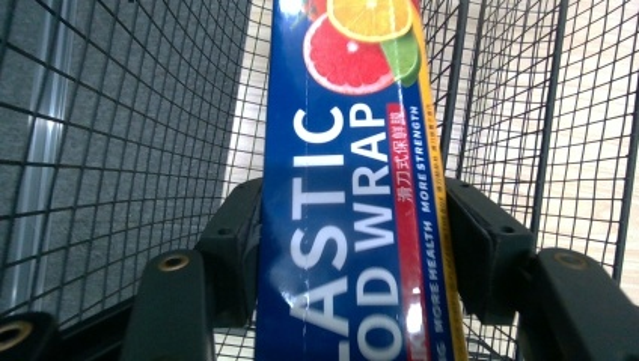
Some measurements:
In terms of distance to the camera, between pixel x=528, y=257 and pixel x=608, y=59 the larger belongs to pixel x=608, y=59.
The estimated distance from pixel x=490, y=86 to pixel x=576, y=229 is 16 cm.
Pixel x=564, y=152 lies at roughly 31 cm from the camera.
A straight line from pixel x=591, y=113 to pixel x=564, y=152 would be 5 cm long.
